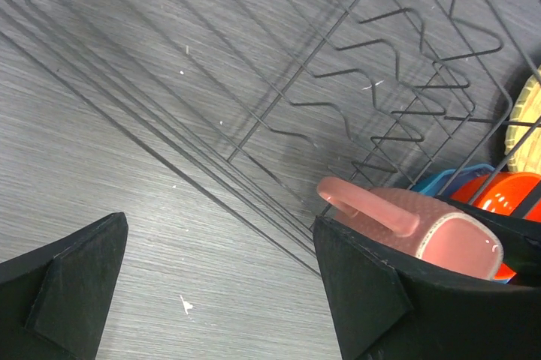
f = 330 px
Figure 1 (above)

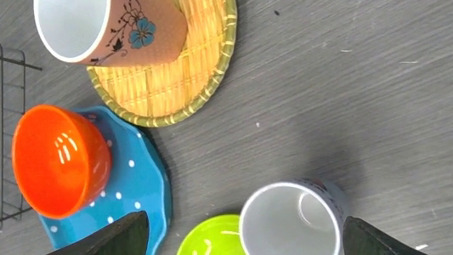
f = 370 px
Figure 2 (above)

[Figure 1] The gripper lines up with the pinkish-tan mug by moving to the right.
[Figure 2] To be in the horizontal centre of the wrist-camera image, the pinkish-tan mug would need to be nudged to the right.
